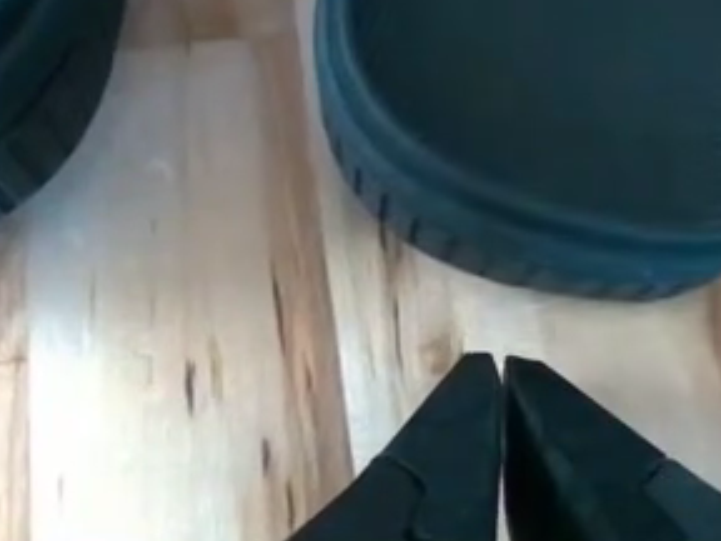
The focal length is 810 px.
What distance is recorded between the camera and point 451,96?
0.340ft

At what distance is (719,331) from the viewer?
12.1cm

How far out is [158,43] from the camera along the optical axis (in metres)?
0.14

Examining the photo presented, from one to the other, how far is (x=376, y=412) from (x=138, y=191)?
5.0 centimetres

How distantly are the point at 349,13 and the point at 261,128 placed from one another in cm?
3.1

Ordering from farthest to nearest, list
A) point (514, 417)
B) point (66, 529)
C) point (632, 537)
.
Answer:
point (66, 529)
point (514, 417)
point (632, 537)

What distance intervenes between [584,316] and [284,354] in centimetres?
4.6

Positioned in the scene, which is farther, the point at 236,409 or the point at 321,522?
the point at 236,409

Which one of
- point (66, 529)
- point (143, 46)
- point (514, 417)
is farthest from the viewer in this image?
point (143, 46)

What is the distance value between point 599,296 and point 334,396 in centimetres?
4.1

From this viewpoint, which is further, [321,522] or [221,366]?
[221,366]

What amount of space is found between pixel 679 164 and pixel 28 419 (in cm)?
9.6

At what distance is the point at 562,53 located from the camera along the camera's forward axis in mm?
107

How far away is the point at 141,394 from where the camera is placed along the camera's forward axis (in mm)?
119

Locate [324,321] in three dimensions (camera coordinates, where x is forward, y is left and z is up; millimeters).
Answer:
(122, 5, -8)

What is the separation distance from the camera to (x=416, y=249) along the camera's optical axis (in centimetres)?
12.5

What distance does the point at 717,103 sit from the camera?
105 mm

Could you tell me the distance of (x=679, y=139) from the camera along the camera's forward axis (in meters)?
0.10

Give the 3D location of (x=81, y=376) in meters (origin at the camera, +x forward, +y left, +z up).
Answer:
(0.120, 0.039, -0.015)

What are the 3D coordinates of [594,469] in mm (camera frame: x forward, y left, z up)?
(71, -21, -18)

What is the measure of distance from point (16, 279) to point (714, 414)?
0.11 metres

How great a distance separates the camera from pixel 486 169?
0.10 meters

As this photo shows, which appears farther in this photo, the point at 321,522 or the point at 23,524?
the point at 23,524
